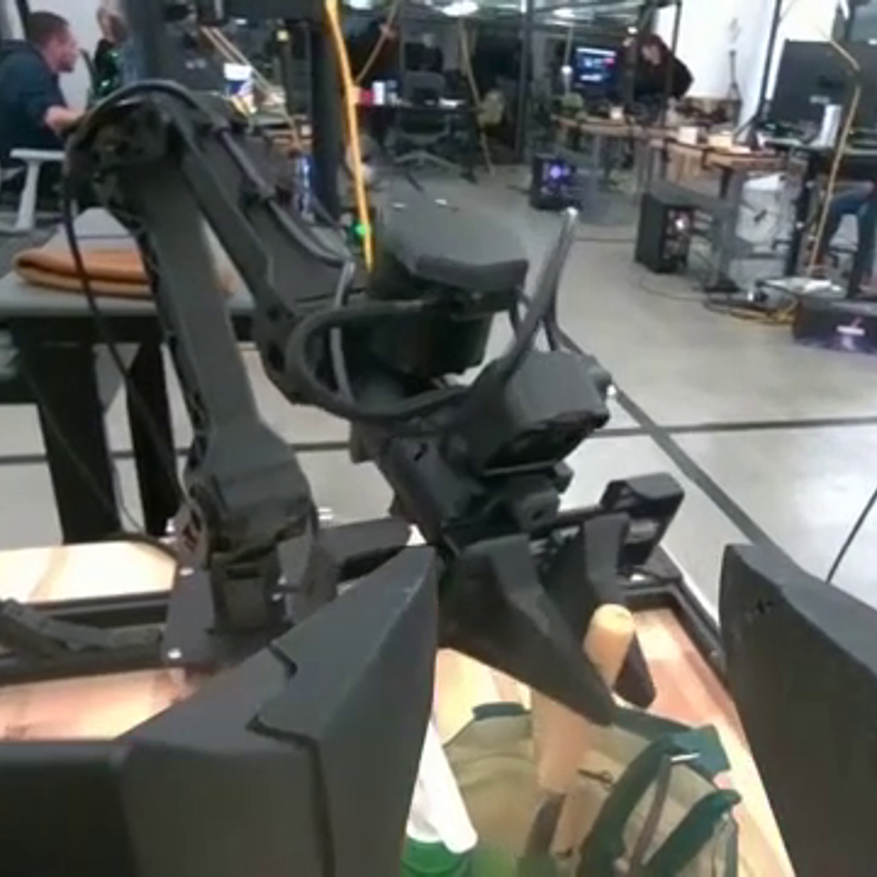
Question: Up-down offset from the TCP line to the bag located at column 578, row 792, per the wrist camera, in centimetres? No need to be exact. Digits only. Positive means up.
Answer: -26

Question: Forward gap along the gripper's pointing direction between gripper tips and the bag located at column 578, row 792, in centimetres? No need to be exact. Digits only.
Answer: 22

